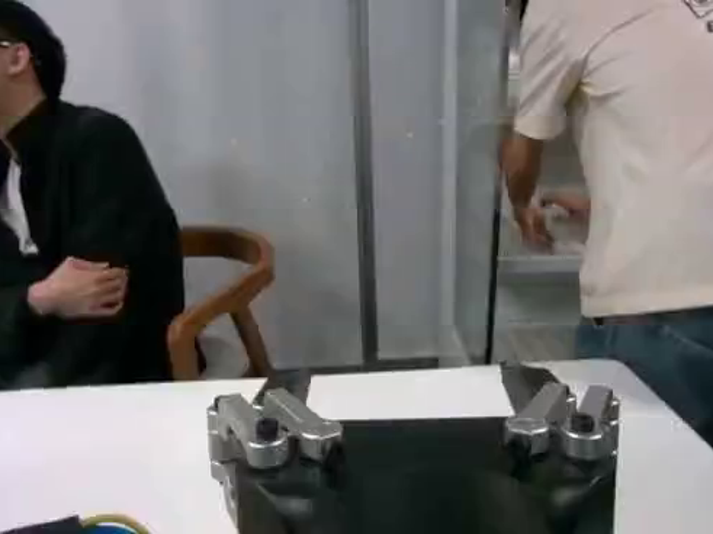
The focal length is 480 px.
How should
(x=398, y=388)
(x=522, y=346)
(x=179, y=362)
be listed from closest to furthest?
(x=398, y=388) < (x=179, y=362) < (x=522, y=346)

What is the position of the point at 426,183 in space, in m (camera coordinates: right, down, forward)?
(0.261, -0.307, 1.770)

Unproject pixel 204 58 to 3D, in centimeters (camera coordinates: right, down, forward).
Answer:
(-50.6, -69.5, 166.3)

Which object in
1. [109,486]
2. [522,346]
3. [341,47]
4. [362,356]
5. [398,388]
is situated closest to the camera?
[109,486]

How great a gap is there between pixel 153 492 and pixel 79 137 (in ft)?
2.618

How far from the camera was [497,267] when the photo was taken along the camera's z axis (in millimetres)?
1089

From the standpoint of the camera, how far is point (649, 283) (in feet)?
2.002

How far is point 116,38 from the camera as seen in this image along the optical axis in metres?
1.651

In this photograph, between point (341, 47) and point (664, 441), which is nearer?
point (664, 441)

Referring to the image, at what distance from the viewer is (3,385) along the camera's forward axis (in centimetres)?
93.8

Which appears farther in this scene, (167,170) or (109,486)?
(167,170)

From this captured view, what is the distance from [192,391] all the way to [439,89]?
1422 millimetres

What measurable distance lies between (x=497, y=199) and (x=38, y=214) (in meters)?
0.944

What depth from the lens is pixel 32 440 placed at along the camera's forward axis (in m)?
0.507

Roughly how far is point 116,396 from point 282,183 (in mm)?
1292

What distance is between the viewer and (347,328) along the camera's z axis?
194.8cm

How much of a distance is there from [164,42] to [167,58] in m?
0.049

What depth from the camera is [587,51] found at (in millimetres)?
661

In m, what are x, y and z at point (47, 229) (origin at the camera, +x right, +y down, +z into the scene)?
(-0.615, -0.073, 1.011)

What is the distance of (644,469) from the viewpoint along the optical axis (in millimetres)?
410

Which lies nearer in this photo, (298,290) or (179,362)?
(179,362)

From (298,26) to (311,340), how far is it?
1146mm

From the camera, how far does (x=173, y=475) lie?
44.4cm
